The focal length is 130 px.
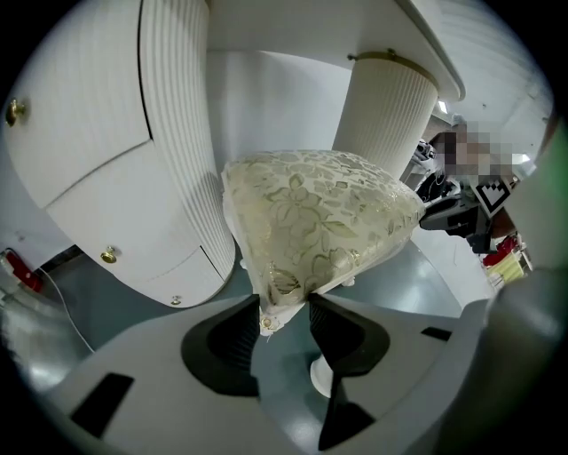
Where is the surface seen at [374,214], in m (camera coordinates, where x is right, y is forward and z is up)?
(0.089, 0.116, 0.014)

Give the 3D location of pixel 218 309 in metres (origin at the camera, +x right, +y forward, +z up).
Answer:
(-0.036, 0.063, -0.045)

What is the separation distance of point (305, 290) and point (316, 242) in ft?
0.12

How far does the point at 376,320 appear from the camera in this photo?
0.05 meters

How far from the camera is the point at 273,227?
10.2 cm

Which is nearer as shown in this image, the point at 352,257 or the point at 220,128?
the point at 352,257

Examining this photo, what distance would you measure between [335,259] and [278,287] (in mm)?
47

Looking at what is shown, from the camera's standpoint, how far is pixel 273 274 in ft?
0.29

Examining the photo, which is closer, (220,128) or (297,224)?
(297,224)

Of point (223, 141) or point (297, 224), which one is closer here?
point (297, 224)

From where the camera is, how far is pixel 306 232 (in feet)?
0.34

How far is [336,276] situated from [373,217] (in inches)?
2.71

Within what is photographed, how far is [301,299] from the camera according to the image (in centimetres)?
8.4

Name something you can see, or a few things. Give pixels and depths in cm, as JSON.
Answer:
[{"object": "stool", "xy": [319, 213], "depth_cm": 10.9}]

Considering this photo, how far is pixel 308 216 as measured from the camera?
10.8cm

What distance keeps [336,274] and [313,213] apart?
0.05 meters

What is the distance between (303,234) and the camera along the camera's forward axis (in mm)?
101

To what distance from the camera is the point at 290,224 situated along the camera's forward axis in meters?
0.10
